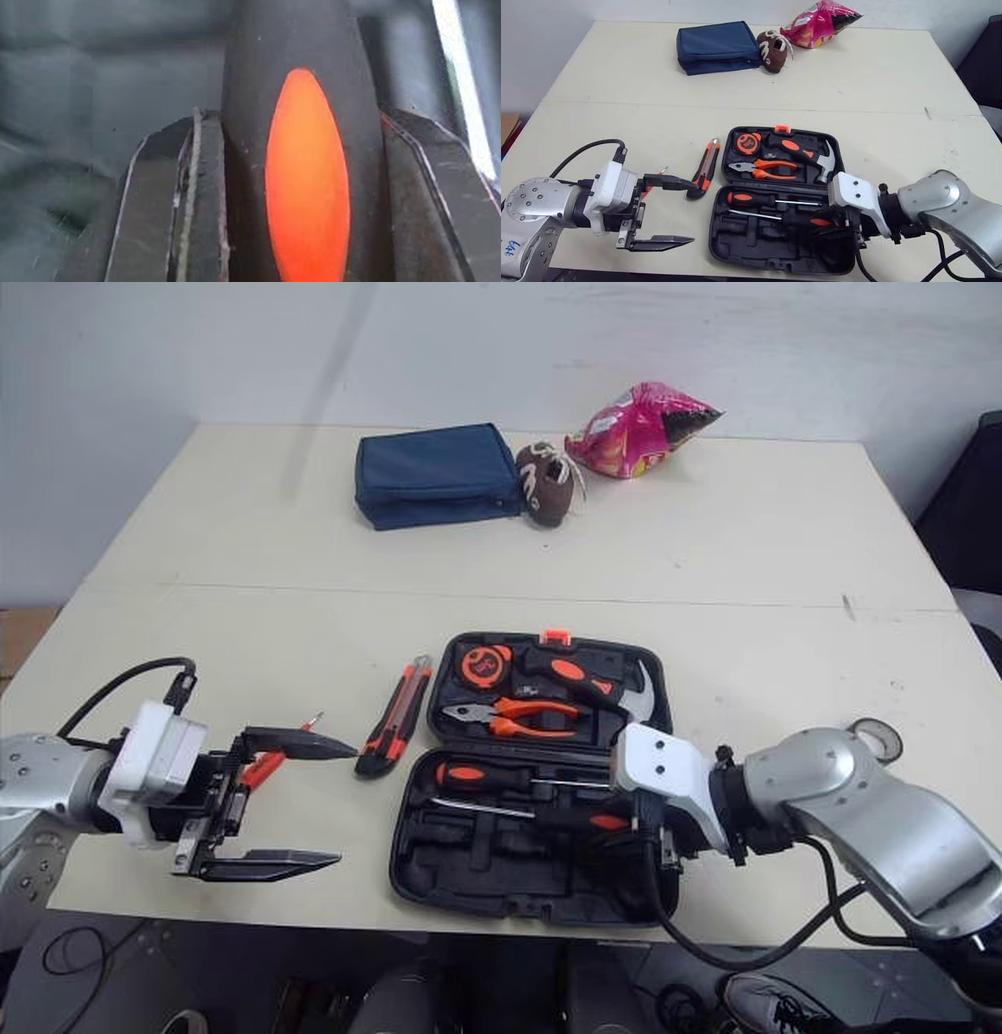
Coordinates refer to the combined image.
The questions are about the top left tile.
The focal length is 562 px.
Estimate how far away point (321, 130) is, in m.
0.072
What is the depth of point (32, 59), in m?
0.120
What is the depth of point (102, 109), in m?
0.112
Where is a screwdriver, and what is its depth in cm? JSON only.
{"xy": [306, 193], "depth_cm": 7.0}
